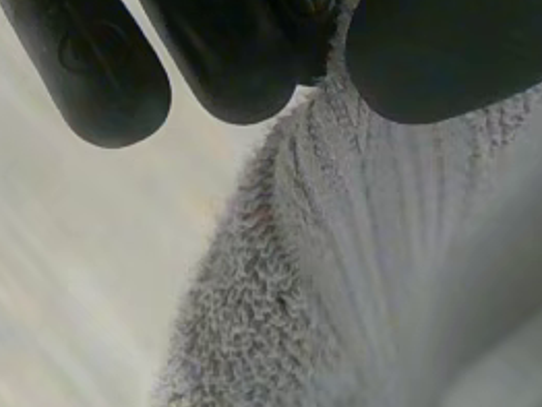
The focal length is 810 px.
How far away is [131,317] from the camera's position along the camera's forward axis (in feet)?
2.160

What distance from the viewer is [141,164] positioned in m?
0.635

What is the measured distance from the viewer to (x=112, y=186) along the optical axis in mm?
636

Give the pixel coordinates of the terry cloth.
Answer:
(315, 315)

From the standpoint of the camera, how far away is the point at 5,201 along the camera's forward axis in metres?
0.631

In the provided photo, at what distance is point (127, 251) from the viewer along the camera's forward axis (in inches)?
25.50

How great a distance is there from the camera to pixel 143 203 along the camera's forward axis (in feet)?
2.104

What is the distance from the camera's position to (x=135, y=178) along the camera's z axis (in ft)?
2.089

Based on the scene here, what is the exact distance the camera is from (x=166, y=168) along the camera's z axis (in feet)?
2.090
